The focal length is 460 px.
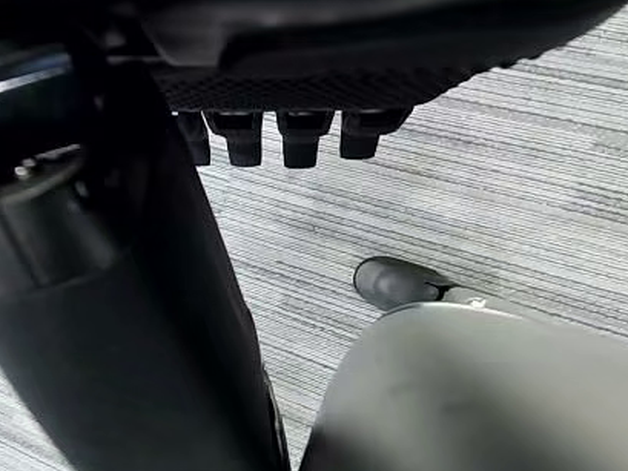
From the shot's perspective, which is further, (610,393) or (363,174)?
(363,174)

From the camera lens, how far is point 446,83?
0.080m

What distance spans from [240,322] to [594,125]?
606mm

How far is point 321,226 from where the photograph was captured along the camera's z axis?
2.004ft

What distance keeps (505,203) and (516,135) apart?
0.080 meters

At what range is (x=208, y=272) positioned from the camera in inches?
2.42

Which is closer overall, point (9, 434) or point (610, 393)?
point (610, 393)

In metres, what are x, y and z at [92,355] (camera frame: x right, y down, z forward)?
(-0.027, 0.014, 0.053)

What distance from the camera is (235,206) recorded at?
0.635m

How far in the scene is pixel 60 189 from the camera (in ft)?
0.146

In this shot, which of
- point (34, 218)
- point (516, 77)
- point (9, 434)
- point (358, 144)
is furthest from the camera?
point (9, 434)

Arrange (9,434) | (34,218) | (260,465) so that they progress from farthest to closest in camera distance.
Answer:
(9,434) > (260,465) > (34,218)

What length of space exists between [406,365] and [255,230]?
529 mm

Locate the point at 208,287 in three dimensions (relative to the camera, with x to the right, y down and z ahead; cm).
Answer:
(-1.4, 0.7, 6.1)

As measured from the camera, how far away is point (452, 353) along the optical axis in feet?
0.372

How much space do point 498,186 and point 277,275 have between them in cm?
29.3

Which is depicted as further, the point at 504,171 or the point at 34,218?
the point at 504,171

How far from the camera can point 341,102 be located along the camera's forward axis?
85 mm

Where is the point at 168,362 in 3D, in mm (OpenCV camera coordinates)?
(-19, 16, 58)

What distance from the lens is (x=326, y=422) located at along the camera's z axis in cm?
10.4

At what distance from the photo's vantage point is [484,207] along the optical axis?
0.578m

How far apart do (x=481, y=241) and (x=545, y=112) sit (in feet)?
0.537
